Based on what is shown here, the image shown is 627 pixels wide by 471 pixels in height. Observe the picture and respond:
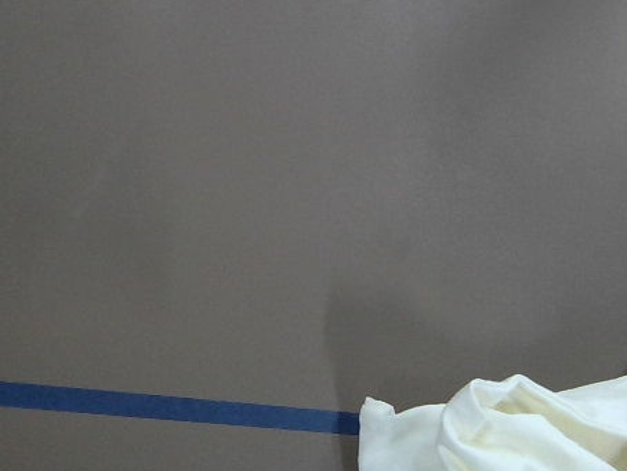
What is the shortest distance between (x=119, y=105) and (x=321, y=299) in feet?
0.435

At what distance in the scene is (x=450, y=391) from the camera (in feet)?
1.040

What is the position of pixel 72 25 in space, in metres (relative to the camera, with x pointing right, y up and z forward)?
(-0.115, 0.100, 0.304)

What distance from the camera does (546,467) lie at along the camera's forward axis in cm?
28.7

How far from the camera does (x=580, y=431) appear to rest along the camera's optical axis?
0.303 m

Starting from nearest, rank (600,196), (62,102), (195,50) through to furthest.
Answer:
(62,102) → (195,50) → (600,196)

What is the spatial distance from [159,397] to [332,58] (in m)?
0.190

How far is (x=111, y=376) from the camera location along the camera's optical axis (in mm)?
277

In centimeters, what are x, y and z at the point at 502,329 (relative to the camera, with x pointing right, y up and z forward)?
(9.7, -4.8, 33.1)

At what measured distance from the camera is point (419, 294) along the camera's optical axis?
1.060 ft

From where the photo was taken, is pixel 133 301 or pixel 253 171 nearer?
pixel 133 301

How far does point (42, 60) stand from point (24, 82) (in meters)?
0.014

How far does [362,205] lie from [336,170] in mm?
22

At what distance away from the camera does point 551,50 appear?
37.9 centimetres

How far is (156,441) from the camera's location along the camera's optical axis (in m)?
0.276

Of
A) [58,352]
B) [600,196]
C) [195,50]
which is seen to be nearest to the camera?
[58,352]

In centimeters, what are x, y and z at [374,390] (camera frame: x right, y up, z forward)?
(2.9, -7.4, 30.7)

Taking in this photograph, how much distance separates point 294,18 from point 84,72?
0.111 meters

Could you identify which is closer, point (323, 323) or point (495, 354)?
point (323, 323)

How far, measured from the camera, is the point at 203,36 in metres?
0.321

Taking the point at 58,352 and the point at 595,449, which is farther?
the point at 595,449

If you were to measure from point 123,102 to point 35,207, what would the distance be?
6.4 cm

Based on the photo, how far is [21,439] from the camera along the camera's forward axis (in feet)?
0.860
